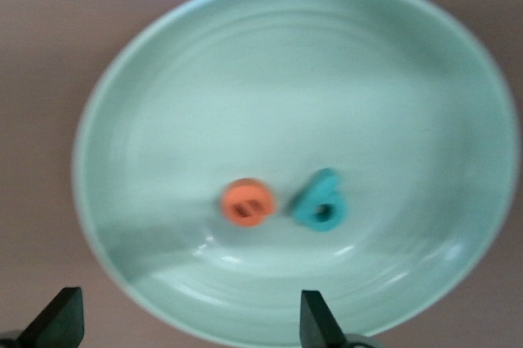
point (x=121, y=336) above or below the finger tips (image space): below
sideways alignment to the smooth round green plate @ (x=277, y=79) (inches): 1.5 right
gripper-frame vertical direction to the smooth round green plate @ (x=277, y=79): up
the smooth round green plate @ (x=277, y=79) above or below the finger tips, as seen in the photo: above
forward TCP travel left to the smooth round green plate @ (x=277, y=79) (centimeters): 1.3
